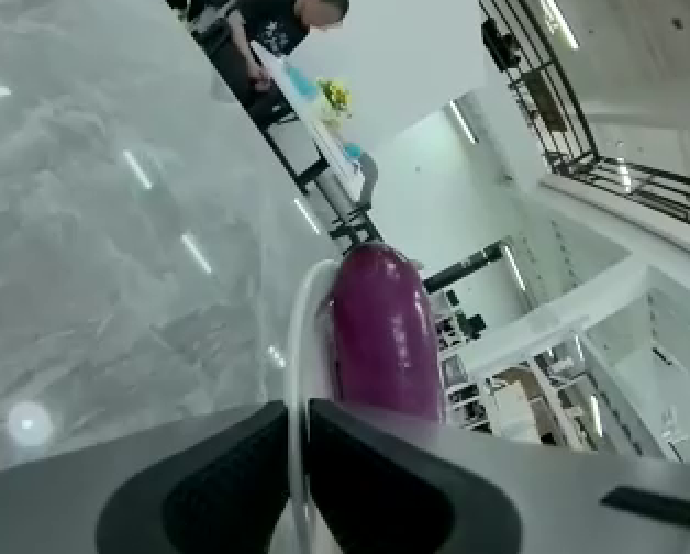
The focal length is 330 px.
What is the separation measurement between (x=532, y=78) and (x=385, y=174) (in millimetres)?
2713

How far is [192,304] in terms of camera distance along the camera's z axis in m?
0.22

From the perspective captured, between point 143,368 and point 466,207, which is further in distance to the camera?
point 466,207

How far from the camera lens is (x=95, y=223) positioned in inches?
6.61

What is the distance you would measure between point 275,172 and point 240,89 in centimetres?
140.3

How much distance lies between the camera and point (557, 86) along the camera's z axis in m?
4.13

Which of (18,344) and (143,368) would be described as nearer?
(18,344)

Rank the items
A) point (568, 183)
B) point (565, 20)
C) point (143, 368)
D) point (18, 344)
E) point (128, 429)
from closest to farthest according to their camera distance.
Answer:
point (18, 344) → point (128, 429) → point (143, 368) → point (568, 183) → point (565, 20)

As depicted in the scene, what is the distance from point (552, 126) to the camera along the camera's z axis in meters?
4.34

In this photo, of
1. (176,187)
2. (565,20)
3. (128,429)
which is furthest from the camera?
(565,20)

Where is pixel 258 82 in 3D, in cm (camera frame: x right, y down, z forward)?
(-44.9, -105.3, 157.1)

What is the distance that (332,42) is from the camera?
2533mm

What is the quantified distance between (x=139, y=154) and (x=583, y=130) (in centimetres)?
590.5

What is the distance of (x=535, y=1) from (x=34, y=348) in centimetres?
818.3

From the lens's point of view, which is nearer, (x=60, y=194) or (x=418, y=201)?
(x=60, y=194)

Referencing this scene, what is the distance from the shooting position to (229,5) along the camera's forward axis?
137.8cm

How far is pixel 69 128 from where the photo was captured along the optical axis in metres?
0.17

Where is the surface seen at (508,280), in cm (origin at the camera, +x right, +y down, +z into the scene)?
(315.7, 10.0, 625.2)

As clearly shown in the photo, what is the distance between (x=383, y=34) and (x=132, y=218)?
316.4cm

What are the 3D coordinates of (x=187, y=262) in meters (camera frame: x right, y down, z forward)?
(-0.120, -0.010, 0.236)

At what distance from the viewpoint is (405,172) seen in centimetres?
544.7

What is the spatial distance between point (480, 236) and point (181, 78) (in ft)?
20.27

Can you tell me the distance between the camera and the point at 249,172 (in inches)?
16.69
